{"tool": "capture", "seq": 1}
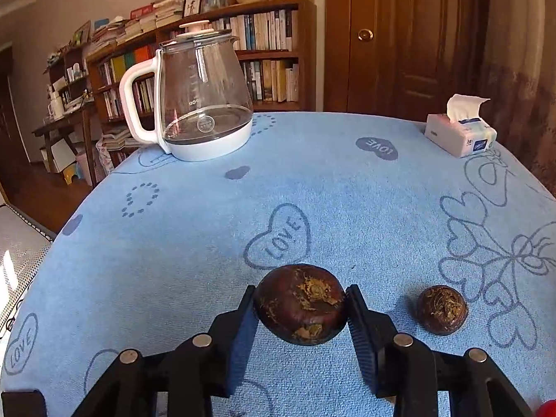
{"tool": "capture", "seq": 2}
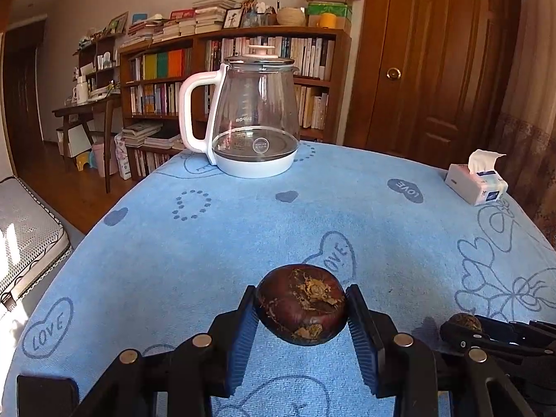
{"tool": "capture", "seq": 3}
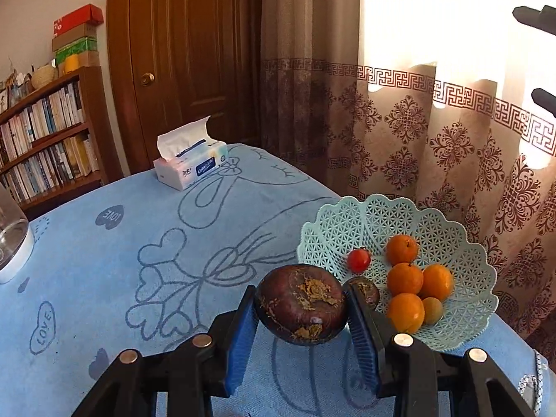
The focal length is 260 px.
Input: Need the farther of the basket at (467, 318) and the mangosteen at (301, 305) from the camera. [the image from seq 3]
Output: The basket is more distant.
